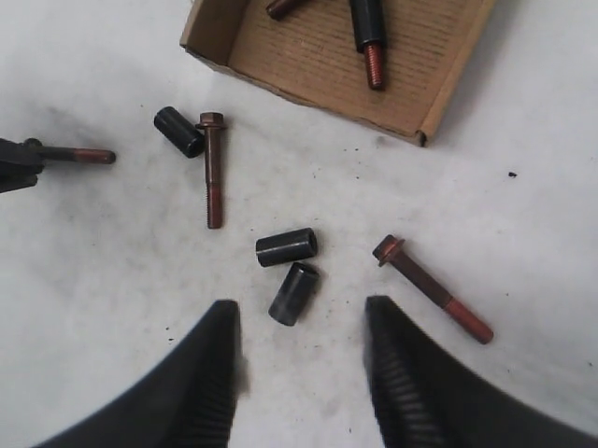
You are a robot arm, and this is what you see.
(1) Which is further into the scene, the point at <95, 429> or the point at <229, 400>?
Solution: point at <229, 400>
